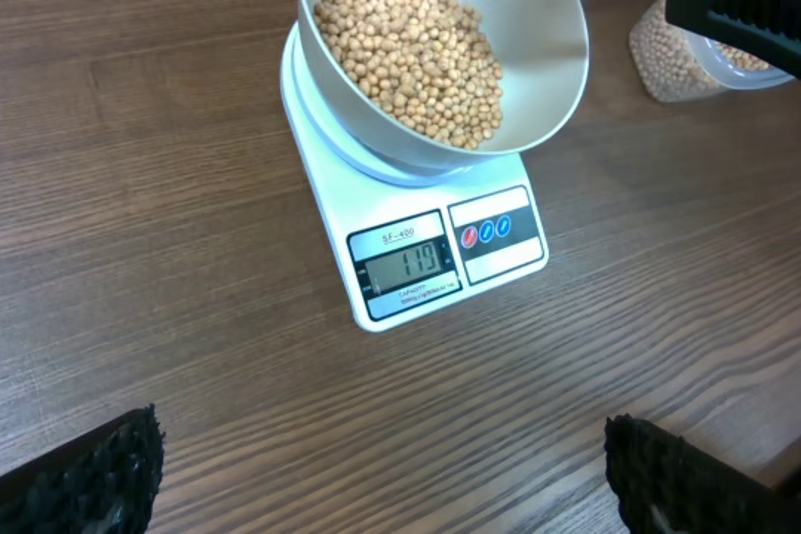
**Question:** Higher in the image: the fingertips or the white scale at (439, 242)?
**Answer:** the white scale at (439, 242)

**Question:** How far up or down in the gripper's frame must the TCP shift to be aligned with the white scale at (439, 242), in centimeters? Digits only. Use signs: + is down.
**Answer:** 4.9

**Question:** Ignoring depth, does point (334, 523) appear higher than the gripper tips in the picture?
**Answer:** no

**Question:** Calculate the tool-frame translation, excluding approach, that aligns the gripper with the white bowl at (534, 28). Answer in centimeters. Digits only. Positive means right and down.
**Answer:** 8.7, -7.5

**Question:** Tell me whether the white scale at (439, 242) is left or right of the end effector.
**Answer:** right

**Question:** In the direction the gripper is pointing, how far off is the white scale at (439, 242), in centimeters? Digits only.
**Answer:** 21.5

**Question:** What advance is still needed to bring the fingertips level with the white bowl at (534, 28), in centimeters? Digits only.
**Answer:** 26.6

